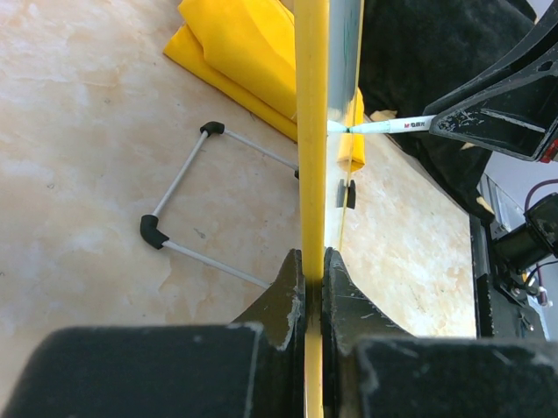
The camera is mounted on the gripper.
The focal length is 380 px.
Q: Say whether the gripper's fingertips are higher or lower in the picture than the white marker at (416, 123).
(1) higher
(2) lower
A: (2) lower
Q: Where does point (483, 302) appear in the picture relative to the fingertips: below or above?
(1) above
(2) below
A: (2) below
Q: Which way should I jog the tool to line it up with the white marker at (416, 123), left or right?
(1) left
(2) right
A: (2) right
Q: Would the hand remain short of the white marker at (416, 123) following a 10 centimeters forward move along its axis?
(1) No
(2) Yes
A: (2) Yes
